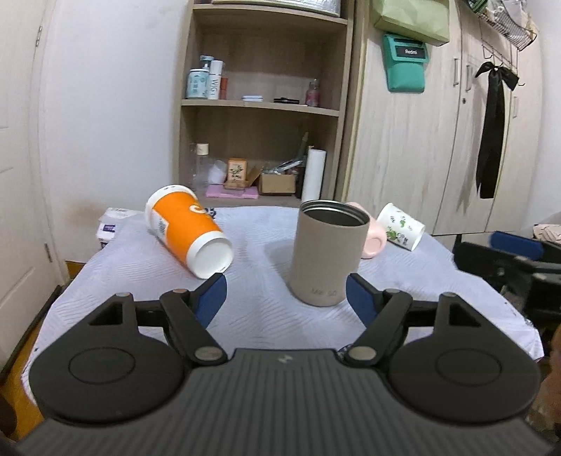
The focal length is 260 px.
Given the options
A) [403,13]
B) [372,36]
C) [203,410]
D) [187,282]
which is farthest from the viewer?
[372,36]

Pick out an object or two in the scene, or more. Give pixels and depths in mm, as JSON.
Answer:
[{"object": "beige metal tumbler", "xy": [328, 251], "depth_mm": 248}, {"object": "orange paper cup", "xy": [188, 230], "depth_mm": 292}, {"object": "white-clothed table", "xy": [259, 309], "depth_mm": 262}]

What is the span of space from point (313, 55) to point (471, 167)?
731 mm

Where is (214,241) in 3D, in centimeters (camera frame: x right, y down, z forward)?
(-7.9, 2.9, 28.7)

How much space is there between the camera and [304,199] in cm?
87.5

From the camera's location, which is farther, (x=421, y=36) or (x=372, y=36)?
(x=372, y=36)

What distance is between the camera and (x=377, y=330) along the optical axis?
0.226ft

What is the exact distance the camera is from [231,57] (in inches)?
33.14

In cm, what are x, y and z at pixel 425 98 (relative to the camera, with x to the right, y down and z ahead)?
(43.3, -36.1, 66.1)

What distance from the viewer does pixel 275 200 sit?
86.1 centimetres

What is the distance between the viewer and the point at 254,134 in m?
0.97

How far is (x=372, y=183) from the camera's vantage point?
74.6 cm

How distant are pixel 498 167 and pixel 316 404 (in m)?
0.95

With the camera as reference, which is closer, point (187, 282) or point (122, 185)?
point (187, 282)

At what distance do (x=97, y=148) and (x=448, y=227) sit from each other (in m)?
1.52

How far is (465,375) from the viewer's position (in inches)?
1.67

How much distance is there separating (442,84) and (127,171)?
1276 millimetres

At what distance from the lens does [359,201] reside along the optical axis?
0.76 meters
